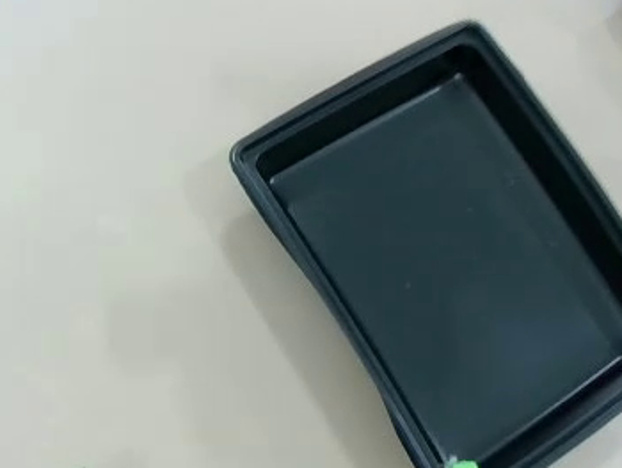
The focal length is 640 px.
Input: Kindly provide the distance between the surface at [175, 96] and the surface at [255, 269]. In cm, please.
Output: approximately 10.1 centimeters
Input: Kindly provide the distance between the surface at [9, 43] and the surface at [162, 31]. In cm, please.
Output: approximately 9.4 centimeters
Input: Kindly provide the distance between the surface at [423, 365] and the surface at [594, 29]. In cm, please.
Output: approximately 21.6 centimeters
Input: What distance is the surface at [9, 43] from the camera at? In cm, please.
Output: approximately 33.5 centimeters
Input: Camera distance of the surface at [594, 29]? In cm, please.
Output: approximately 33.2 centimeters
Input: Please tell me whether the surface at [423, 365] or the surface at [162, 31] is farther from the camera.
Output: the surface at [162, 31]
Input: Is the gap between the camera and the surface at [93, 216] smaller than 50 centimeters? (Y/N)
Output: Y
